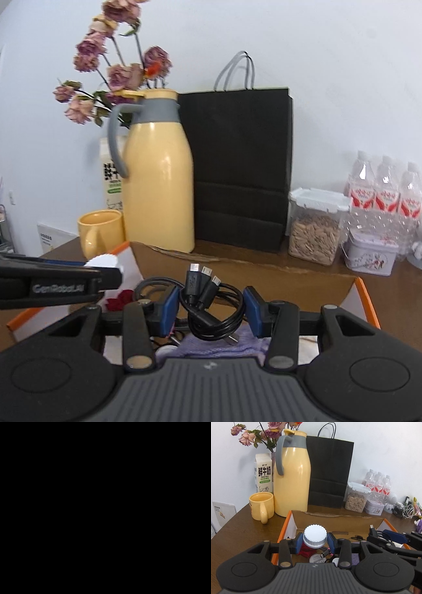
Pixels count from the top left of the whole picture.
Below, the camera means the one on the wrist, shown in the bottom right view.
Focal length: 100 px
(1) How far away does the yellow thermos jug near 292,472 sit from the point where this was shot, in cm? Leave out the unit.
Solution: 30.4
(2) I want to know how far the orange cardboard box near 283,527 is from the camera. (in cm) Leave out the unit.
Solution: 21.1
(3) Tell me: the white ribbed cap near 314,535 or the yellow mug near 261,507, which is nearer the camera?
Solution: white ribbed cap
